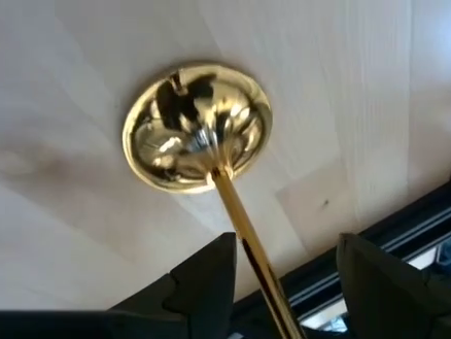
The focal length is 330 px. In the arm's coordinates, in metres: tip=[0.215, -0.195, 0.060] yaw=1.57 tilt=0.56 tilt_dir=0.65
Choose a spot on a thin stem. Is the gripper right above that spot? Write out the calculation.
Thin stem: pixel (244, 232)
Where the gripper would land: (232, 147)
Error right in the image ~ -0.008 m (as if seen from straight overhead; perspective puts the point's pixel right of the landing spot)
Error up in the image ~ -0.013 m
Image right, in the arm's axes = (cos(yaw), sin(yaw)) = (cos(1.57), sin(1.57)) = (0.001, 1.000)
Image up, in the arm's axes = (-sin(yaw), cos(yaw)) = (-1.000, 0.001)
Move = error right * image right + error up * image up = -0.008 * (0.001, 1.000) + (-0.013) * (-1.000, 0.001) = (0.013, -0.008) m
Target = tip + move = (0.215, -0.195) + (0.013, -0.008) = (0.228, -0.203) m
Length of the move = sqrt(0.013**2 + (-0.008)**2) = 0.015 m
Lined up (within 0.02 m)? 0.015 < 0.02, so yes
